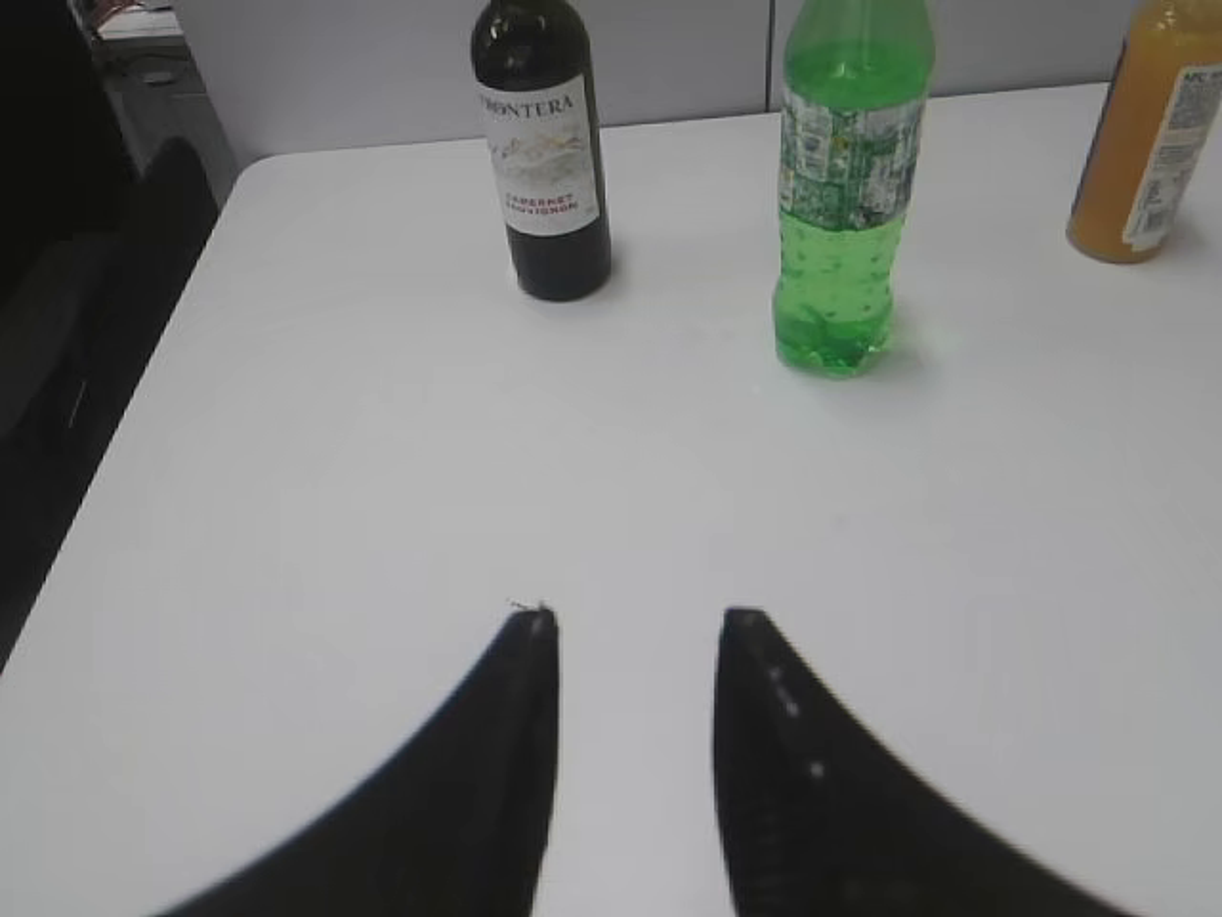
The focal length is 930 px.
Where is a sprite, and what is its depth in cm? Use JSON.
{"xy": [844, 191], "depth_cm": 40.5}
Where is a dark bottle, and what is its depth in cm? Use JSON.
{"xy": [545, 155], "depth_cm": 47.9}
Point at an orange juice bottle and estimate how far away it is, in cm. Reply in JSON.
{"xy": [1150, 134], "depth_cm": 48.3}
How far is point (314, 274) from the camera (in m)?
0.587
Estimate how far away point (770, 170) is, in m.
0.640
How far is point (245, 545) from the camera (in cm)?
44.3
